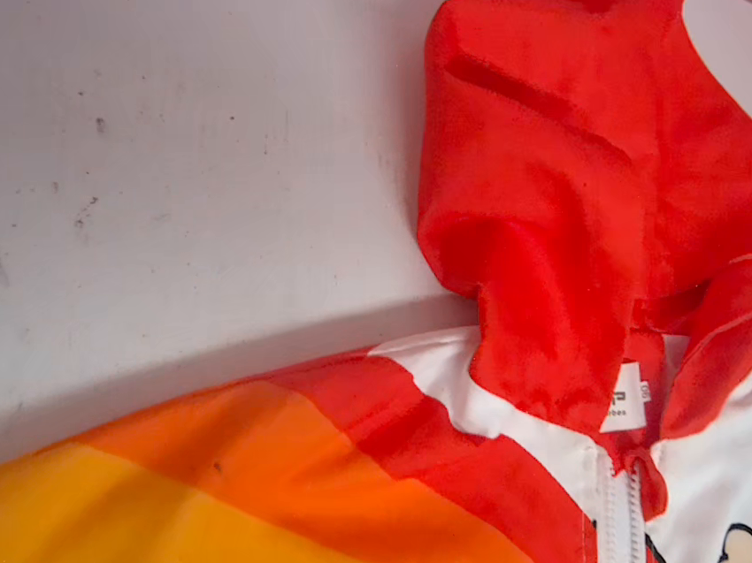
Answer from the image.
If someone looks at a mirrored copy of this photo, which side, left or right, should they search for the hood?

Left.

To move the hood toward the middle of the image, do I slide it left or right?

Left.

